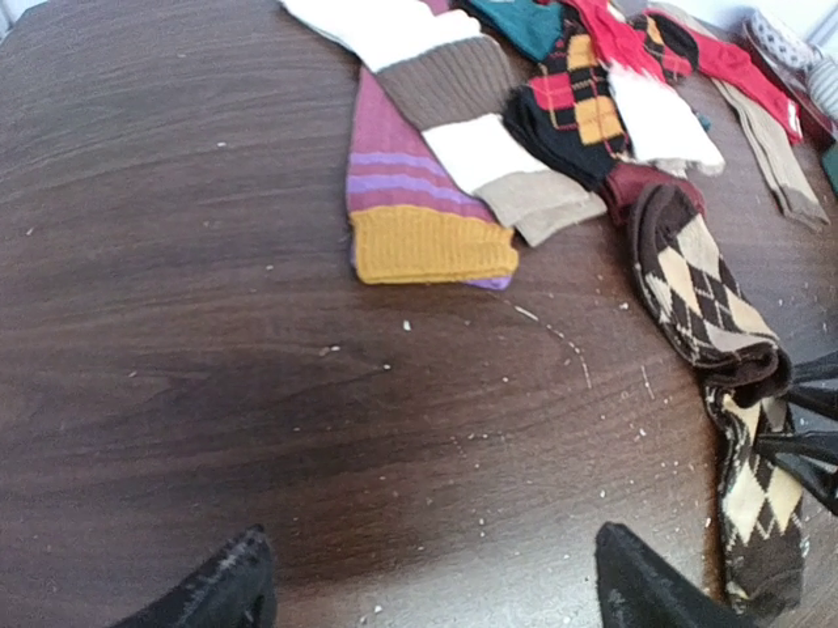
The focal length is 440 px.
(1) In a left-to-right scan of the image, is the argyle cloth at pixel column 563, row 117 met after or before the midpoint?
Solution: after
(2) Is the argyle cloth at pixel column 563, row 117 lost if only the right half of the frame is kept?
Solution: no
